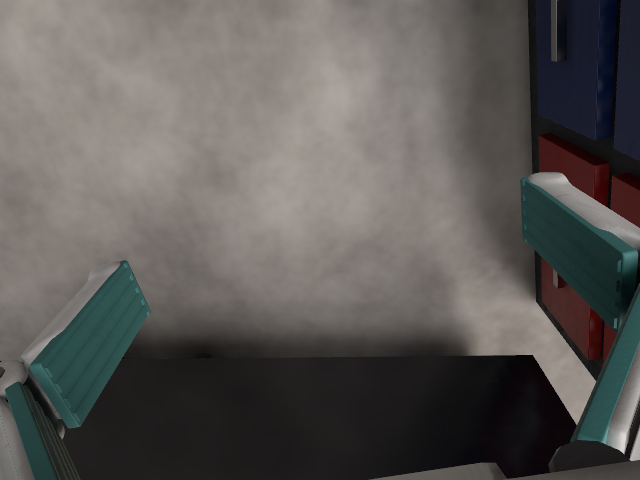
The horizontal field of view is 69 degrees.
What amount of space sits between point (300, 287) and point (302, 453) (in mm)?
592

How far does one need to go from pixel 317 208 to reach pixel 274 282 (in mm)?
287

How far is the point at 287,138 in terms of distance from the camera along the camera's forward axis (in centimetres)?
126.8

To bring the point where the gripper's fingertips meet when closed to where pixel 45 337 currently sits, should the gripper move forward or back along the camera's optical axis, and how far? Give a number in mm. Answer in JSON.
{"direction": "back", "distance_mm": 40}

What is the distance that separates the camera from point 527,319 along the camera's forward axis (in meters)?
1.530

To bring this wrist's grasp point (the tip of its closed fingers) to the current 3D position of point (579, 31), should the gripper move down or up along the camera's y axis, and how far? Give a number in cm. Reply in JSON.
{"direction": "up", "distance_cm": 39.3}

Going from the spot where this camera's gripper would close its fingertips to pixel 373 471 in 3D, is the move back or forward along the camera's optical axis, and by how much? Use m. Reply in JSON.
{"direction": "forward", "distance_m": 0.750}

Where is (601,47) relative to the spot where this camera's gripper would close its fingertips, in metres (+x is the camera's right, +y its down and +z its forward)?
(0.495, -0.342, 0.643)

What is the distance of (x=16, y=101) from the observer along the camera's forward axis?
122.5cm

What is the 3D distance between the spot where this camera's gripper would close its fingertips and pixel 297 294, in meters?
1.329

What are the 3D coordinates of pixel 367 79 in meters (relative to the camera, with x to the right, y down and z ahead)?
(0.123, -0.416, 1.201)

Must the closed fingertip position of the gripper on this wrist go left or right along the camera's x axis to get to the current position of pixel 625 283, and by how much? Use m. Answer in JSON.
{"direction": "right", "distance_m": 0.072}

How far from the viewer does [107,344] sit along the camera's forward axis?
151mm

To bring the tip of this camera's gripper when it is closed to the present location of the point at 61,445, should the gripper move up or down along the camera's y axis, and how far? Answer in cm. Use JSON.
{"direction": "down", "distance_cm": 4.8}

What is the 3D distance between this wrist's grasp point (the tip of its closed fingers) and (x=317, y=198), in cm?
117.8

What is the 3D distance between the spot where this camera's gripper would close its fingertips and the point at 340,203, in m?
1.185

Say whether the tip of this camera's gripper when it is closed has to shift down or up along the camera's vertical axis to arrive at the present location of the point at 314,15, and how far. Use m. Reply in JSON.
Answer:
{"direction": "up", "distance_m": 0.554}

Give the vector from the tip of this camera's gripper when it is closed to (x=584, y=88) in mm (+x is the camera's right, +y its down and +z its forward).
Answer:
(506, -294, 715)

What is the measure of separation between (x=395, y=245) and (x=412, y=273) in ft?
0.379

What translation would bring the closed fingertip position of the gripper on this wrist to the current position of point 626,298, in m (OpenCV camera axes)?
(0.074, 0.011, -0.059)
